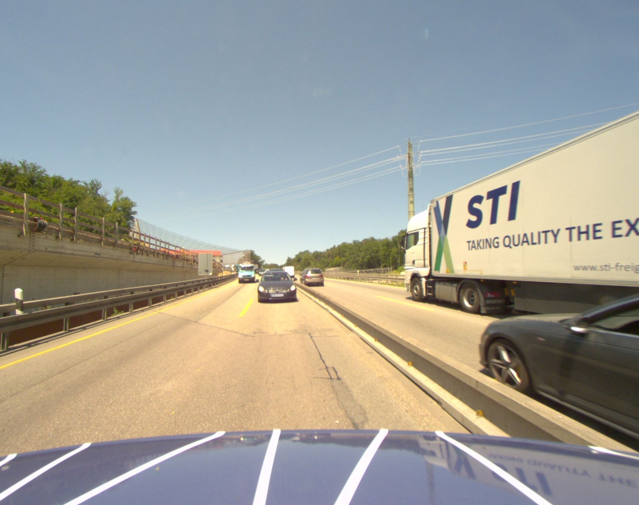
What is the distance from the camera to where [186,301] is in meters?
16.8

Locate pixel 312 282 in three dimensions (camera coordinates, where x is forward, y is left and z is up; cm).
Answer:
(2500, 73, -240)

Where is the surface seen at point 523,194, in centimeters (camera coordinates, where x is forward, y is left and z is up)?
(833, -471, 133)

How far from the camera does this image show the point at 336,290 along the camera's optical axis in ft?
78.1

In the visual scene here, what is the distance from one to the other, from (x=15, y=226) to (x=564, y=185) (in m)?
16.6

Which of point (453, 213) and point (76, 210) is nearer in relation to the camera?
point (453, 213)

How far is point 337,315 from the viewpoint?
9485 mm

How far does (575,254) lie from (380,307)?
7.36 metres

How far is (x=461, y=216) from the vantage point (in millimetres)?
10789

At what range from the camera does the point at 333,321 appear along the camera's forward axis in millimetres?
9784

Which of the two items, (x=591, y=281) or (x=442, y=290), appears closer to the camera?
(x=591, y=281)

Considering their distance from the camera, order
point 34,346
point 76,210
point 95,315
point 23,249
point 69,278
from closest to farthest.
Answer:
point 34,346
point 95,315
point 23,249
point 76,210
point 69,278

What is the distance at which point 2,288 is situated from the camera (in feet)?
35.4

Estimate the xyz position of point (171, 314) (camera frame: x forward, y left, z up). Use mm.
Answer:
(11800, 5957, -2459)

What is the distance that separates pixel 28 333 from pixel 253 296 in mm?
12781

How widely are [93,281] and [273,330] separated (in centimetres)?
1513

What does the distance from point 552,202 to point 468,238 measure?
3.00 meters

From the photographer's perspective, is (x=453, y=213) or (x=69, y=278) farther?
(x=69, y=278)

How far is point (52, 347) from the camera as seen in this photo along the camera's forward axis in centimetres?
650

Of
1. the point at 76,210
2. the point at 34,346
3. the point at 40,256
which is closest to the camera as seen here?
the point at 34,346

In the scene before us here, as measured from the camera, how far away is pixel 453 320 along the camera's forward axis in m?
10.4

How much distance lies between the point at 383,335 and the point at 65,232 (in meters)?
15.4

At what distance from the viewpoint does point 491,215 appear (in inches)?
372
